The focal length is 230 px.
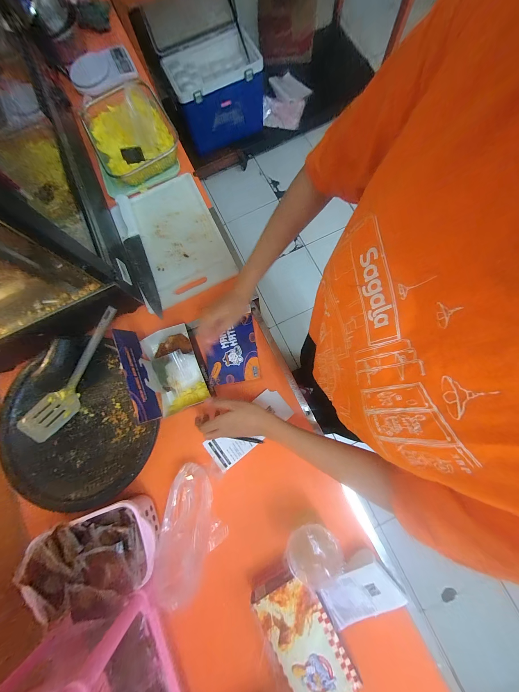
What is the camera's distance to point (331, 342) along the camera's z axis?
29.6 centimetres

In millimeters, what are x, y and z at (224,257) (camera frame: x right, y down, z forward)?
(-91, -231, 607)

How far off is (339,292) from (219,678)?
73.5 cm

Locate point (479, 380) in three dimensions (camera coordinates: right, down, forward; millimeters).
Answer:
(150, 24, 159)

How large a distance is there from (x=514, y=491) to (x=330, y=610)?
0.511 meters

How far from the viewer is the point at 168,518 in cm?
46.0

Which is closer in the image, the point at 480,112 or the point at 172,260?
the point at 480,112

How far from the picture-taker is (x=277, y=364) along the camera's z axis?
55.1 centimetres

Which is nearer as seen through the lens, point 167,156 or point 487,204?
point 487,204

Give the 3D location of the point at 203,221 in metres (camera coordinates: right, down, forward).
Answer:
(-0.151, -0.335, 0.625)

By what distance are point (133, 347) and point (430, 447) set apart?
54.9cm

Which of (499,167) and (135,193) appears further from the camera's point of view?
(135,193)

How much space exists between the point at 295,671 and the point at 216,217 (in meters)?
0.935

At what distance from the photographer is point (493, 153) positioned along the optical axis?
144 millimetres

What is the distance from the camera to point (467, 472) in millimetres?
164

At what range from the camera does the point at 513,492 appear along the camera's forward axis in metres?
0.143

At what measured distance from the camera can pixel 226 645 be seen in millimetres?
471

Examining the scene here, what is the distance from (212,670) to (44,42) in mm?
1748

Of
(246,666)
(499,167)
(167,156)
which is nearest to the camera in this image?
(499,167)

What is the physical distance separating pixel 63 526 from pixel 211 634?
374 mm

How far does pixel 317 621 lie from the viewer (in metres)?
0.396

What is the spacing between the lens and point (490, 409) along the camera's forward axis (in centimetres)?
15.3

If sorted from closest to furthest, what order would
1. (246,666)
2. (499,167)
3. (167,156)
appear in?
1. (499,167)
2. (246,666)
3. (167,156)
